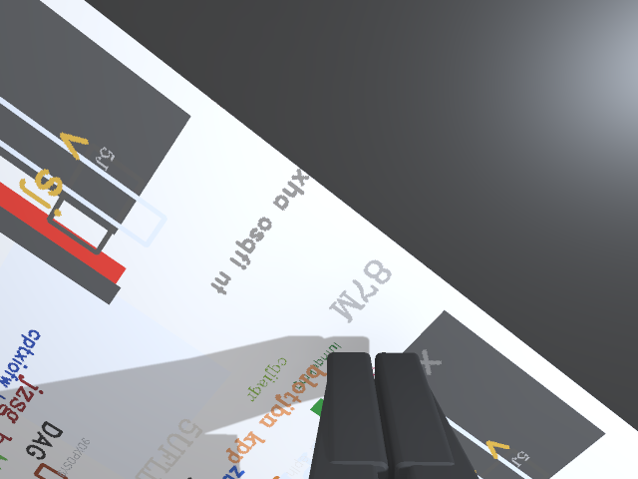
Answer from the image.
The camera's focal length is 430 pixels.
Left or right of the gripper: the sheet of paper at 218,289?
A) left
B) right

A) left

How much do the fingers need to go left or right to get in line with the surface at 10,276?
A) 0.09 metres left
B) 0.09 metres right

A) 0.09 metres left

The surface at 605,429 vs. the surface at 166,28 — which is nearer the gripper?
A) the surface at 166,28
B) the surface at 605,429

B) the surface at 605,429

